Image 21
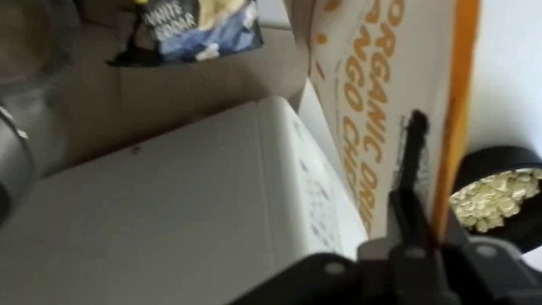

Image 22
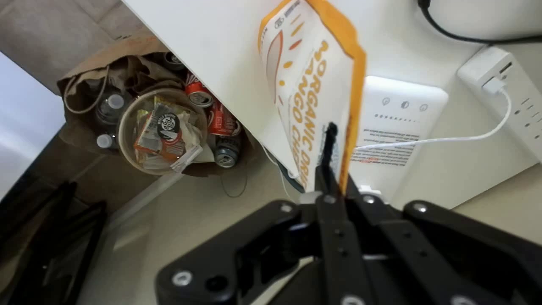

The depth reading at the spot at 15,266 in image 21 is 49.6 centimeters.
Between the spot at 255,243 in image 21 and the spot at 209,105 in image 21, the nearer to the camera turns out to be the spot at 255,243 in image 21.
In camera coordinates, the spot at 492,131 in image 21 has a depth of 58.4 centimeters.
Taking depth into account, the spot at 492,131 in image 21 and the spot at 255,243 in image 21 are 31.1 centimeters apart.
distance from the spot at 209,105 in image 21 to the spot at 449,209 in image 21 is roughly 39.4 centimeters
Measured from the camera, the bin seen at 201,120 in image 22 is 73.4 centimeters away.
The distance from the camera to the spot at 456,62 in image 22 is 33.1 centimeters.
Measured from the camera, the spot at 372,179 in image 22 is 39.5 centimeters away.
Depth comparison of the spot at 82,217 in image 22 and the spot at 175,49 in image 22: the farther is the spot at 82,217 in image 22.
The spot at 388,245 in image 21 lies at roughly 14.8 centimeters from the camera.
